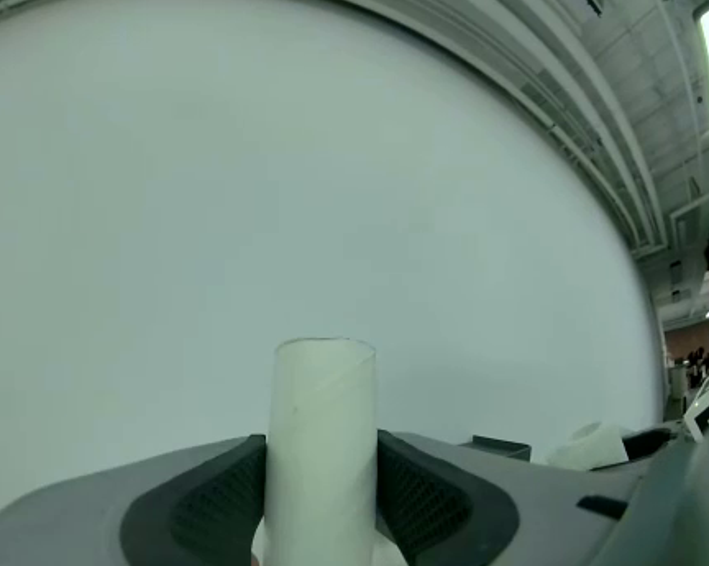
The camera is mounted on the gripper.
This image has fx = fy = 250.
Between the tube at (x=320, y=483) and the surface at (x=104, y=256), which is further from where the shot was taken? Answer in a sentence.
As for the surface at (x=104, y=256) and the tube at (x=320, y=483), the farther away is the surface at (x=104, y=256).
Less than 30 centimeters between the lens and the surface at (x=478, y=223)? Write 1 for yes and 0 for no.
0
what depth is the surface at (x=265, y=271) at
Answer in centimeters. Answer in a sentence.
From where the picture was taken, the surface at (x=265, y=271) is about 26.0 centimeters away.
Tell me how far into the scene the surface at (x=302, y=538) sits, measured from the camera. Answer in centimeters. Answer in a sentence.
Measured from the camera, the surface at (x=302, y=538) is 7.1 centimeters away.
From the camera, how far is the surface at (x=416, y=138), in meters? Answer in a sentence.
The estimated depth of the surface at (x=416, y=138) from the camera is 0.516 meters.
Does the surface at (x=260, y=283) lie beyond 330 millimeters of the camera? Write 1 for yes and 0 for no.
0
